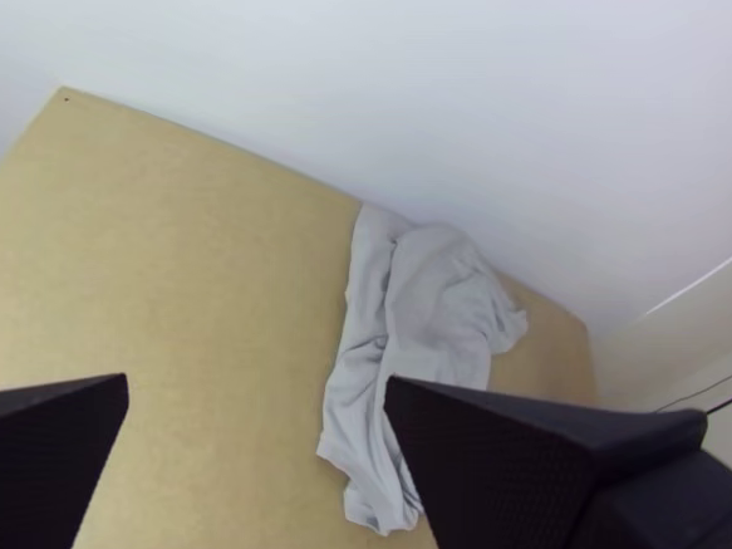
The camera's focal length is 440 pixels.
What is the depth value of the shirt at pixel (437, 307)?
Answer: 0.674 m.
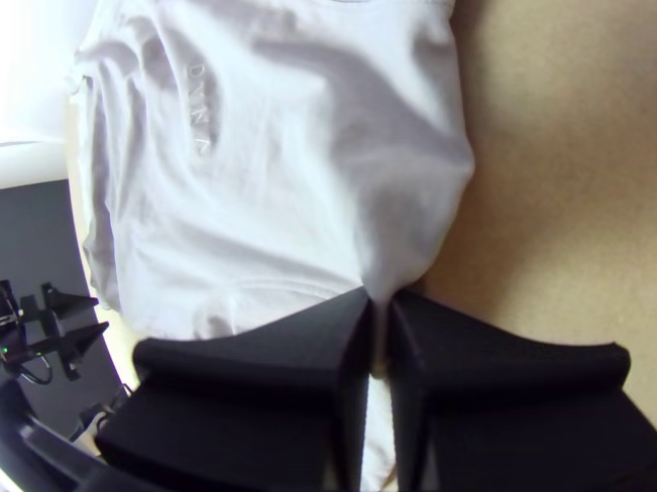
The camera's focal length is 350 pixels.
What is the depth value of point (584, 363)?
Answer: 0.034 m.
